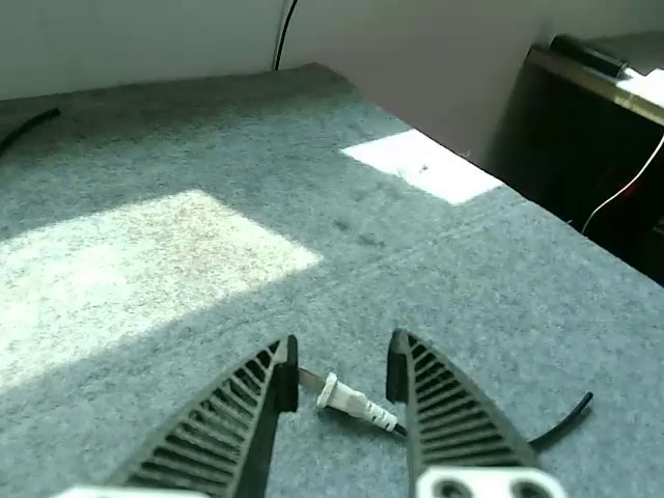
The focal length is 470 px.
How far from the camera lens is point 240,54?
571 millimetres

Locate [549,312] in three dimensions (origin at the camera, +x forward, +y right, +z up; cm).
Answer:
(35.6, 15.7, -4.8)

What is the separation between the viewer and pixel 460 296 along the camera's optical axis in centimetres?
35.0

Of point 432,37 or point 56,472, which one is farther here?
point 432,37

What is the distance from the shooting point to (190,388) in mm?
253

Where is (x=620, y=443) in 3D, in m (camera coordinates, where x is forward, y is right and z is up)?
(0.280, 0.167, -0.116)

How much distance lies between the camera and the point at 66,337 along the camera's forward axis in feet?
0.855

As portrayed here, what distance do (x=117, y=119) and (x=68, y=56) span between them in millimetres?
91

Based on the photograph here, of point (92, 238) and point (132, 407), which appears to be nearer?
point (132, 407)

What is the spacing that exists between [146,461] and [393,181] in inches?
15.75

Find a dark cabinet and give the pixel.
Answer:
(591, 136)

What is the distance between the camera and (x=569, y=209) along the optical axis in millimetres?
1207

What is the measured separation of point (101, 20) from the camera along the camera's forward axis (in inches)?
17.90

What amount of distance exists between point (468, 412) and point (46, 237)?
314 mm

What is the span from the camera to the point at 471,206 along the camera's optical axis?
17.65 inches

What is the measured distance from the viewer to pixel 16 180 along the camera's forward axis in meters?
0.349

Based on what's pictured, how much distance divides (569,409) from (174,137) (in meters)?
0.385

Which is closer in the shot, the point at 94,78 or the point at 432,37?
the point at 94,78
